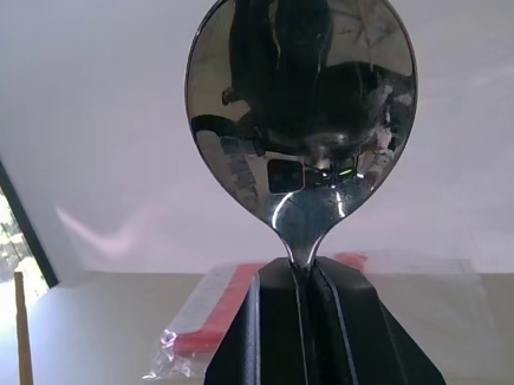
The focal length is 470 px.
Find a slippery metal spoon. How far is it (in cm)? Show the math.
Location: (301, 98)
Opposite edges: (215, 179), (389, 4)
Size in the image = √((389 - 215)² + (179 - 4)²) = 247 px
True size ≈ 5.0 cm
Distance = focal length × true size / size in the image = 470 × 5.0 / 247 = 9.5 cm
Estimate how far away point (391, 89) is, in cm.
9.7
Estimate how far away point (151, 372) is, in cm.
52.7
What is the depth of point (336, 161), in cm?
10.2
